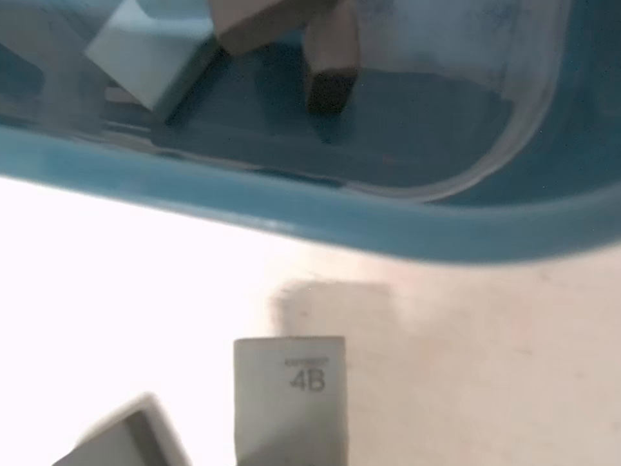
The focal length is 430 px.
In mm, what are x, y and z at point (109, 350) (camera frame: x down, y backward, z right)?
(31, -118, -57)

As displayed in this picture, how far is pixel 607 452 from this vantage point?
0.349 ft

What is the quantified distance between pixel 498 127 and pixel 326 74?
4.8 cm

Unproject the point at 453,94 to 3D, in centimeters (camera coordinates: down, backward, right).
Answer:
(-3.3, -11.5, 3.6)

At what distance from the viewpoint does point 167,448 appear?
0.11 meters

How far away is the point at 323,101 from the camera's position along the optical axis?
10.8 centimetres

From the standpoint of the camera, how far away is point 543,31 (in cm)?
11.4

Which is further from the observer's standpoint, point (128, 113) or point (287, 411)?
point (128, 113)

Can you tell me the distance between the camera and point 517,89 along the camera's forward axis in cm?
11.4

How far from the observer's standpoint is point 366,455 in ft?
0.36

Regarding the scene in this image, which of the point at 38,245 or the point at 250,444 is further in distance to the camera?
the point at 38,245

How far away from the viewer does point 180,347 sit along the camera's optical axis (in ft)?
0.38

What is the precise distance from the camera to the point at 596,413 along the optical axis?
10.7 centimetres

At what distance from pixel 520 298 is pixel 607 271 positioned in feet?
0.07

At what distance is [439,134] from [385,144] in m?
0.01

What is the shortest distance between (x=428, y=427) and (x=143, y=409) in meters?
0.08

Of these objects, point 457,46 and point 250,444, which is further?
point 457,46

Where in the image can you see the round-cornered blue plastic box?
[537,242]
